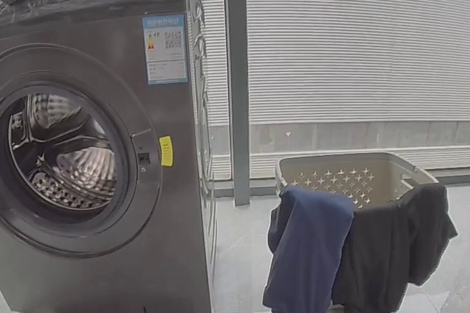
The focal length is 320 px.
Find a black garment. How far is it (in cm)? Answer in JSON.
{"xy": [394, 244], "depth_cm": 65.9}
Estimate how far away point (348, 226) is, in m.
0.599
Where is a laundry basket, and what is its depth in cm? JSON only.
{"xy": [374, 179], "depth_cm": 89.9}
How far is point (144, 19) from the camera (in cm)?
46.7
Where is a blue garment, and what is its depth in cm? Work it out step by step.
Pixel: (308, 221)
Edge pixels: (273, 253), (337, 270)
Span in the image = sqrt((337 - 273)**2 + (270 - 253)**2) = 66 px
Physical span ~ 13.9 cm
Depth = focal length * physical span / span in the image = 320 * 13.9 / 66 = 67.4 cm
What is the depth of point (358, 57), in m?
1.248
